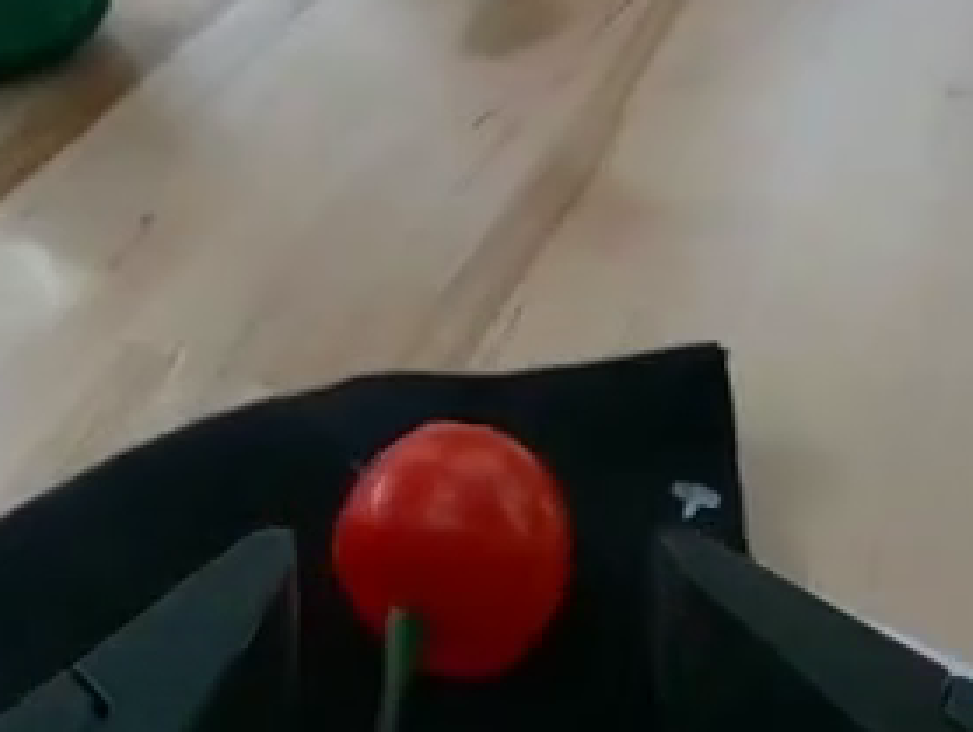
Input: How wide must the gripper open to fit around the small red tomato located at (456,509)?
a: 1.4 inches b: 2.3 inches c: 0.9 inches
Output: c
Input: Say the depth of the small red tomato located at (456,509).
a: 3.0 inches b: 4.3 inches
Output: b
